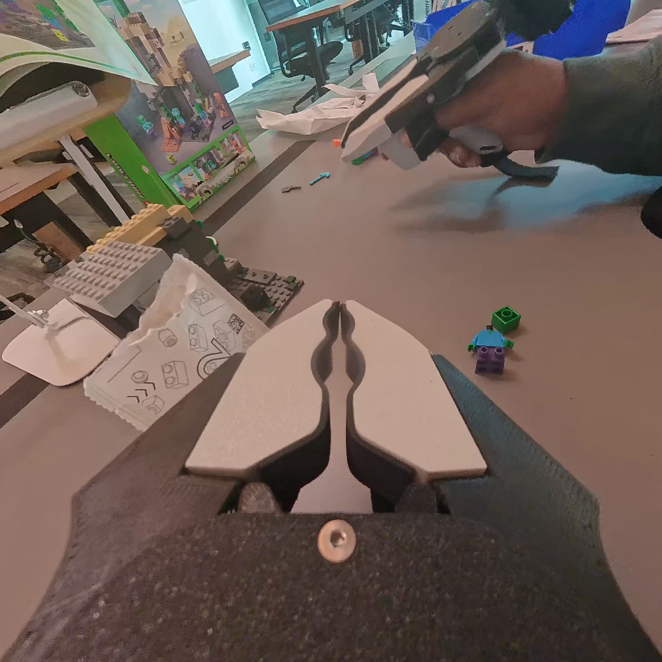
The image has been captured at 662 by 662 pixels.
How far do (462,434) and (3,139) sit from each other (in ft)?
1.261

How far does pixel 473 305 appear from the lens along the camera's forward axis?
0.736ft

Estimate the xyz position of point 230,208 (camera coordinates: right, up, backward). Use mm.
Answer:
(-147, 182, -464)

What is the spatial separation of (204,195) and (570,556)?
22.47 inches

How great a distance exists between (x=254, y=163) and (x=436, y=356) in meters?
0.589

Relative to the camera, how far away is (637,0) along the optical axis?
60.5cm

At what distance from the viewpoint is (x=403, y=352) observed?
96 millimetres

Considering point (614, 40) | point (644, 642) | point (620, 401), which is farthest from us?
point (614, 40)

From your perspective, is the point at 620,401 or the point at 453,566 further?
the point at 620,401

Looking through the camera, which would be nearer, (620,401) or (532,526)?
(532,526)

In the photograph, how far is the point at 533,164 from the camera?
32.8cm

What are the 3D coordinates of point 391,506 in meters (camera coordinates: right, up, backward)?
(0.031, -0.088, -0.157)

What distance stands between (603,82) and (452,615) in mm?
340

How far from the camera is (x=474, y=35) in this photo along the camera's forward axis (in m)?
0.205

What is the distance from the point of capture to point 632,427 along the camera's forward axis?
14.9 centimetres

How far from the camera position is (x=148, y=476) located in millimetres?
63

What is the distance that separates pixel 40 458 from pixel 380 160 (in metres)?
0.482

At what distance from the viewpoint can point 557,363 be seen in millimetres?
179

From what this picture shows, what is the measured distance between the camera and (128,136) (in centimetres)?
40.9

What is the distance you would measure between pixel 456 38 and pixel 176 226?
252 millimetres

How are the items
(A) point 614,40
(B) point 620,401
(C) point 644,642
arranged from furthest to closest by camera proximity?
(A) point 614,40 → (B) point 620,401 → (C) point 644,642

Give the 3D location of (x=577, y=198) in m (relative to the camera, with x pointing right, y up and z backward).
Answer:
(0.220, 0.118, -0.266)
